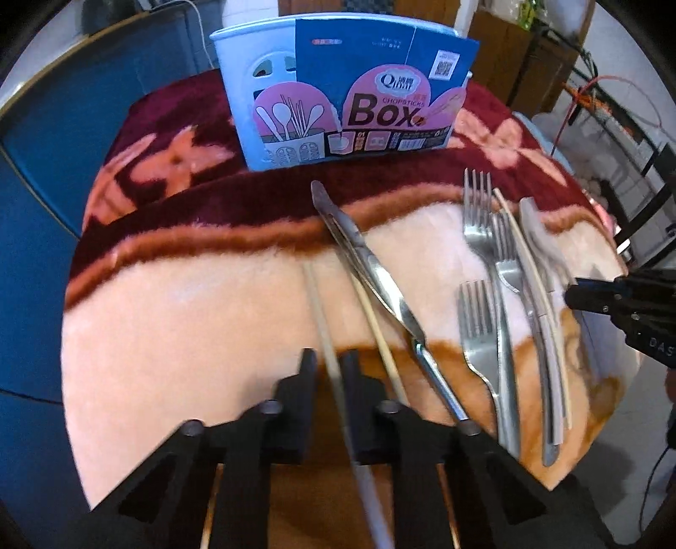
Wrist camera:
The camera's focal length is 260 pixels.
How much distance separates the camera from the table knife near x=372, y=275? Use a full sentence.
The table knife near x=372, y=275 is at a depth of 5.3 inches.
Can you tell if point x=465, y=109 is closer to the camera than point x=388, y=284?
no
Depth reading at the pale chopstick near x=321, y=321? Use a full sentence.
The z-distance from the camera to the pale chopstick near x=321, y=321 is 5.2 inches.
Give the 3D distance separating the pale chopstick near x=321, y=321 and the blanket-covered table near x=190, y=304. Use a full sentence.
The blanket-covered table near x=190, y=304 lies at a distance from the pale chopstick near x=321, y=321 of about 3.0 inches.
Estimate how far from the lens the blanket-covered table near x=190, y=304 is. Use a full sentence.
The estimated depth of the blanket-covered table near x=190, y=304 from the camera is 5.2 inches.
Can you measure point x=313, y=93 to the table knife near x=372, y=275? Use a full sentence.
Between point x=313, y=93 and the table knife near x=372, y=275, the distance is 4.4 inches.
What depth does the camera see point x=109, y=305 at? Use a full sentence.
The camera sees point x=109, y=305 at a depth of 5.1 inches.
